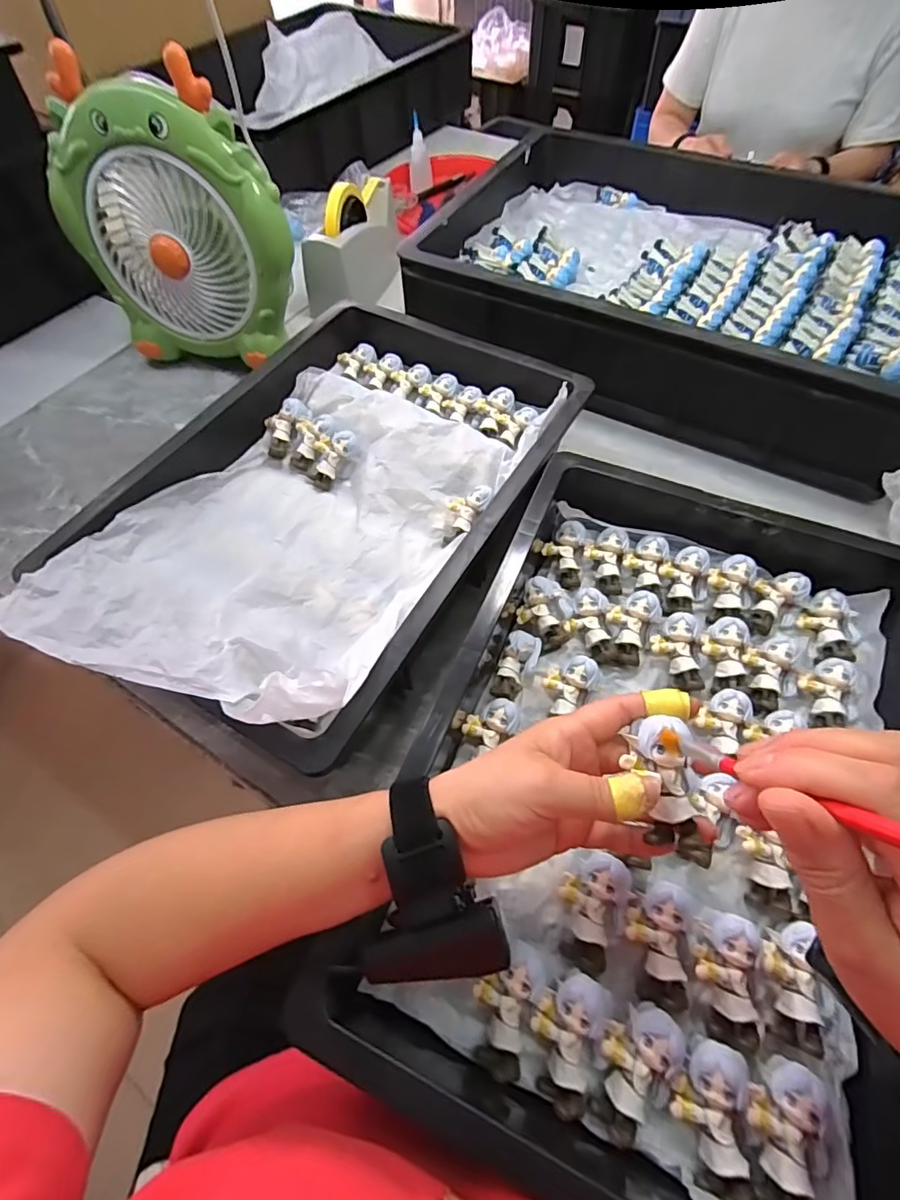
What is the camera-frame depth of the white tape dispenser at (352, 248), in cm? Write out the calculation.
Edges: (370, 177), (370, 305)
Actual size across the line of sight ≈ 18.3 cm
Apparent size = 305 - 177 = 128 px
Focal length ≈ 510 px
Distance = focal length · actual size / apparent size = 510 · 18.3 / 128 = 72.9 cm
